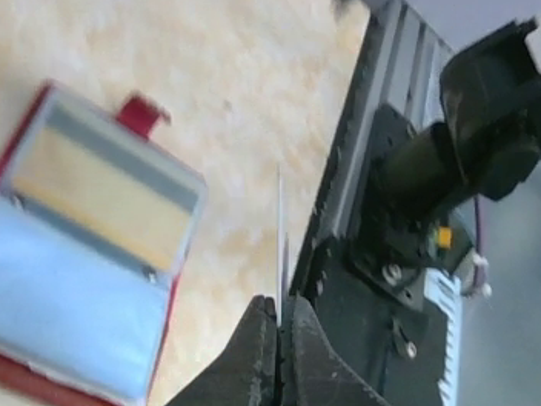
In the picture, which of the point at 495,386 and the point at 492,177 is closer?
the point at 492,177

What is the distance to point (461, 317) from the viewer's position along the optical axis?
1.636ft

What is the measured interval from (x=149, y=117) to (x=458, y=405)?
277 mm

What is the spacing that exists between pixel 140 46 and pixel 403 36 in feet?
1.19

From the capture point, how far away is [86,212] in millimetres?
312

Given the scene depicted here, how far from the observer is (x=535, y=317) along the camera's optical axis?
0.57m

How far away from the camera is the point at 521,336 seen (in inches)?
21.43

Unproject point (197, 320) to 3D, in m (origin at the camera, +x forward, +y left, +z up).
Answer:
(0.340, 0.037, -0.061)

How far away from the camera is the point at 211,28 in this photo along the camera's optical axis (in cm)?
47.8

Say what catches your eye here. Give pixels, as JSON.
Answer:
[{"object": "card", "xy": [282, 226]}]

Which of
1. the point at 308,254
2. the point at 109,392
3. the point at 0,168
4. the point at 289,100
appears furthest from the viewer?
the point at 289,100

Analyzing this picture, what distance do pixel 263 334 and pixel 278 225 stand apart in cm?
30.2

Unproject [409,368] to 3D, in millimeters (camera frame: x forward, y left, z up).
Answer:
(421, -89, -106)

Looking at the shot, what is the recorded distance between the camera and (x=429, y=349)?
1.457ft

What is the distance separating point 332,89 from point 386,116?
5.5 centimetres

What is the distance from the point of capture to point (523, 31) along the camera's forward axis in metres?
0.42

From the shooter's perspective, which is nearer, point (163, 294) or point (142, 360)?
point (142, 360)

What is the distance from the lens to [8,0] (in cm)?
36.4
